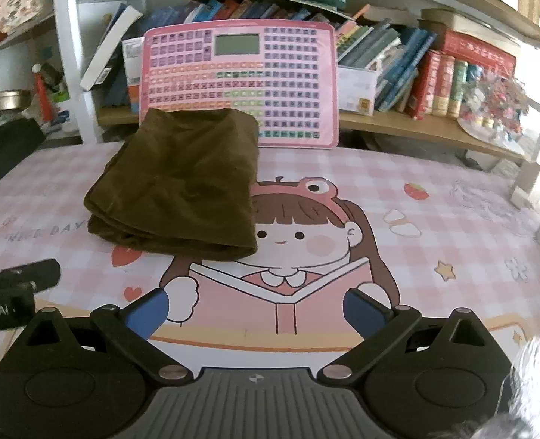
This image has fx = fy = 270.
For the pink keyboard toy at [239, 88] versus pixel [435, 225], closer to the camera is pixel [435, 225].
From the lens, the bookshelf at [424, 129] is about 0.436 metres away.
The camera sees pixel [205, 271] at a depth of 0.237 metres.
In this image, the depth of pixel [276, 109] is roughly 0.400 metres.
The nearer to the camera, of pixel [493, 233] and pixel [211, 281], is pixel [211, 281].
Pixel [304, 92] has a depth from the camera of 0.395 metres.
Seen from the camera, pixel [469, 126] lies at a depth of 0.435 metres.
